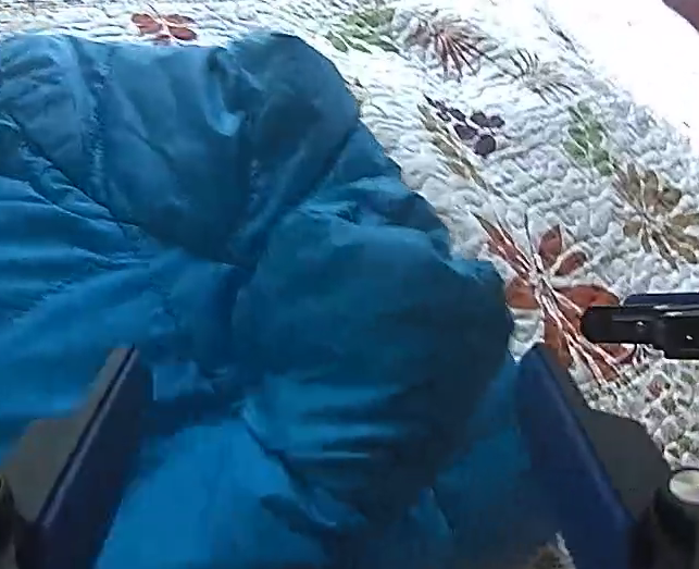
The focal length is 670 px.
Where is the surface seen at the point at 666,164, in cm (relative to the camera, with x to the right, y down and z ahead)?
(34.6, -12.1, 66.2)

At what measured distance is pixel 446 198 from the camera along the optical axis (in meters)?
0.49

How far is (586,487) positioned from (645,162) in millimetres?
642

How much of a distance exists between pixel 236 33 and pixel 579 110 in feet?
1.21

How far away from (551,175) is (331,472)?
444mm

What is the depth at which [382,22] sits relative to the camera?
701 millimetres

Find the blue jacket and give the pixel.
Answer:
[159,304]

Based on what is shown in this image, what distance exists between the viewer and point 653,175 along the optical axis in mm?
636

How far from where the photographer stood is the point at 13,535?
74 millimetres

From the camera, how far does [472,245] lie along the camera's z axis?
453 mm

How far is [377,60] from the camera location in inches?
25.50

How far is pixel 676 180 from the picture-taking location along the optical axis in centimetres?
64.8

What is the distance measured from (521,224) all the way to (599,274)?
0.07 meters

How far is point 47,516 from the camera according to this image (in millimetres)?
77

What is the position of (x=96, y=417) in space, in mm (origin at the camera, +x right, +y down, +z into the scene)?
(-39, 22, 98)
